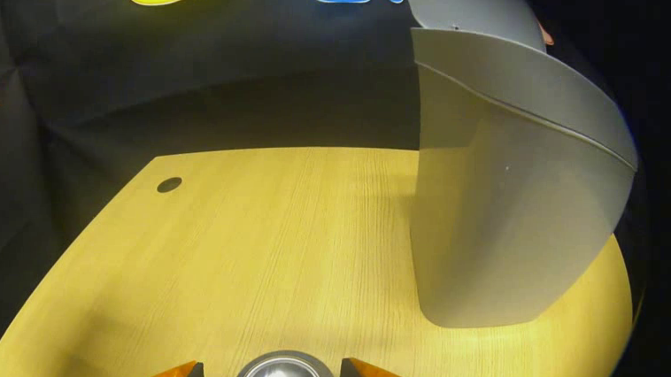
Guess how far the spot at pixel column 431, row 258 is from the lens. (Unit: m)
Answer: 0.240 meters
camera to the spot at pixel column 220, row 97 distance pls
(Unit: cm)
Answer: 49.8 centimeters
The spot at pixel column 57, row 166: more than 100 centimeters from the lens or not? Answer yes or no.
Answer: No
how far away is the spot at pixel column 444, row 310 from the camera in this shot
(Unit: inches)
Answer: 8.7 inches
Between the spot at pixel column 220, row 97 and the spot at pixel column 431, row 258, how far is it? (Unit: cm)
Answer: 48.4 centimeters
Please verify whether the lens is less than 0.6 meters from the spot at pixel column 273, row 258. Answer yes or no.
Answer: Yes
